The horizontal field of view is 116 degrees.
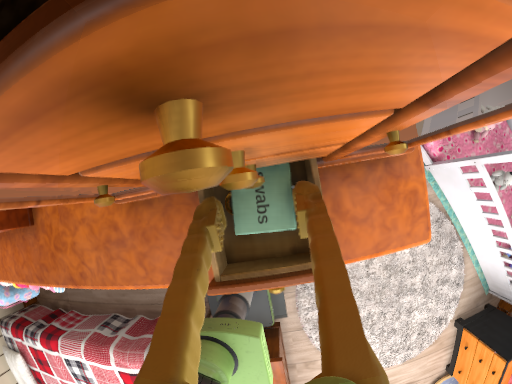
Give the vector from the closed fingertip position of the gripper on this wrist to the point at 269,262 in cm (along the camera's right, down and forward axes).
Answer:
(0.9, 4.5, 2.1)

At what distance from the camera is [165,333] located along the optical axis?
2.65 inches

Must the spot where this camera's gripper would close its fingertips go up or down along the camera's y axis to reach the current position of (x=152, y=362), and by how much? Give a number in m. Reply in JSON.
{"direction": "down", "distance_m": 0.038}

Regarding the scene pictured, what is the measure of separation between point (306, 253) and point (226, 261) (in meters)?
0.068

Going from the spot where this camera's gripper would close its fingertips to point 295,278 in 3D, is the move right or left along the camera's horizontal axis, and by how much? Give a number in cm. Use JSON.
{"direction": "right", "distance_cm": 2.6}

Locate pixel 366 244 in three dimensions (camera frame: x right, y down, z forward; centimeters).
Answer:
(11.3, 5.3, 23.6)

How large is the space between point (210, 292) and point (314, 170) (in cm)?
11.5

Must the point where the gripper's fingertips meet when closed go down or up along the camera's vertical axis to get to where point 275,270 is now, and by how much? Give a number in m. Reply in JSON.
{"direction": "down", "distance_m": 0.046}

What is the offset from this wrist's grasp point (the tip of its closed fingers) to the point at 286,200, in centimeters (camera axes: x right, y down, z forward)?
(2.0, -0.4, 0.5)

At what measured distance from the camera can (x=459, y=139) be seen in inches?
52.66

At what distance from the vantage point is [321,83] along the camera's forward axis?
3.5cm

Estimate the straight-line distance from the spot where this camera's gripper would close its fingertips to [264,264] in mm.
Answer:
50

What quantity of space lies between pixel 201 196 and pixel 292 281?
0.089 metres

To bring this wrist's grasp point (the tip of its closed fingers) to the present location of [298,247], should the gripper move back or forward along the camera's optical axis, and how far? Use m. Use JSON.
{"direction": "forward", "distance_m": 0.032}

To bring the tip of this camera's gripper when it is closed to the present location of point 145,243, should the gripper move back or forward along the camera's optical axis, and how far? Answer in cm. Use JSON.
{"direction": "forward", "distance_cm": 8.2}

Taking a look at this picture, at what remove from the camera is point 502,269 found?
1178 mm

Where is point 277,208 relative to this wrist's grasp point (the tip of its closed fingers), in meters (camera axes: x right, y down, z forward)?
(0.013, 0.001, 0.006)

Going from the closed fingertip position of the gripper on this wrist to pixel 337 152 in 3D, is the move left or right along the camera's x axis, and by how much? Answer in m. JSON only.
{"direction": "right", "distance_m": 0.051}

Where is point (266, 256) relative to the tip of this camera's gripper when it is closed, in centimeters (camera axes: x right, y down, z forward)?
(0.7, 4.4, 3.4)

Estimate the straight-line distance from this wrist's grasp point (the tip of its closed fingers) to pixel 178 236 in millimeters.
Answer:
119
